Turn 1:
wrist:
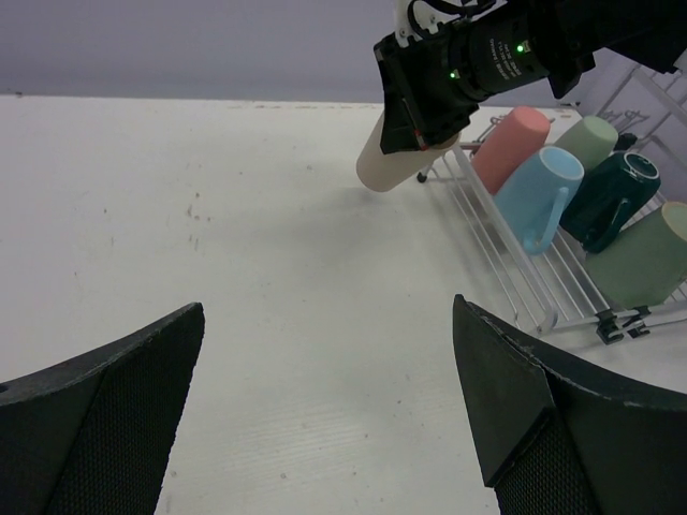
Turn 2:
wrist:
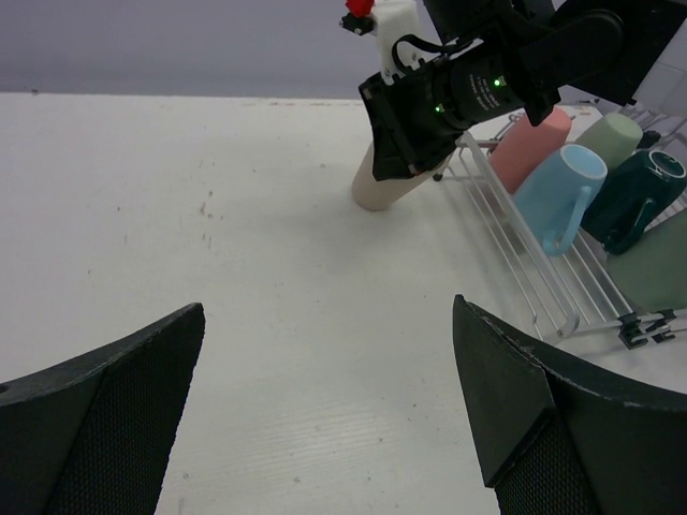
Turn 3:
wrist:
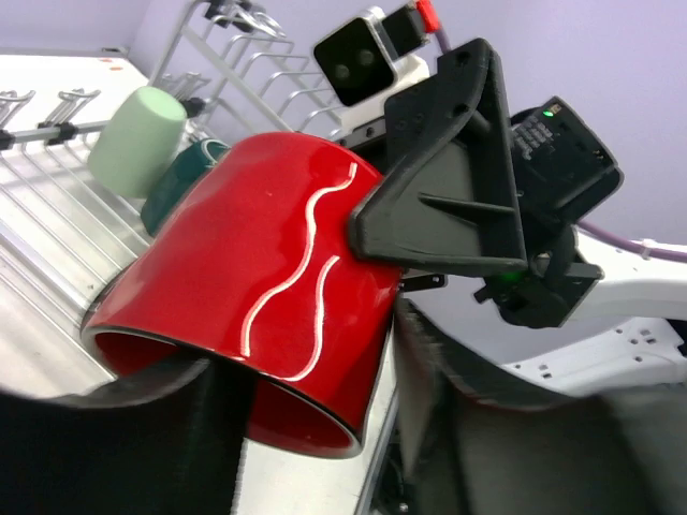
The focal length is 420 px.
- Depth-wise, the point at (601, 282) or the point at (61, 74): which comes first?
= point at (601, 282)
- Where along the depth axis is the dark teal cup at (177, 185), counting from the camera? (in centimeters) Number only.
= 42
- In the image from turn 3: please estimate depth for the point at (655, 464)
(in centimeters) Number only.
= 3
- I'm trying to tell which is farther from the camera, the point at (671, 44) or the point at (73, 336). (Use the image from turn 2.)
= point at (73, 336)
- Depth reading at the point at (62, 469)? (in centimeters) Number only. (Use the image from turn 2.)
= 8
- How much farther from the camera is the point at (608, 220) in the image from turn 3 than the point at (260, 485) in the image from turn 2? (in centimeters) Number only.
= 27
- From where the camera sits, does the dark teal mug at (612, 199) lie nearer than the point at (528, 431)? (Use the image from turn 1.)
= no
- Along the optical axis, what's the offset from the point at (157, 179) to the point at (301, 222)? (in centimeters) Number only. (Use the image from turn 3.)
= -35
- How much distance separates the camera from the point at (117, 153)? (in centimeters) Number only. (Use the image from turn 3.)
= 43
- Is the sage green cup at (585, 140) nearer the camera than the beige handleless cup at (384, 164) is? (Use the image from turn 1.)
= no
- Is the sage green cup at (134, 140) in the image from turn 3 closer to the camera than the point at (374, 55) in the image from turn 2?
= yes
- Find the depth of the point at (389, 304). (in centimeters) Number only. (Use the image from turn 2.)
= 49
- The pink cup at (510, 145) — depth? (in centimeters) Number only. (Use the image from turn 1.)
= 54
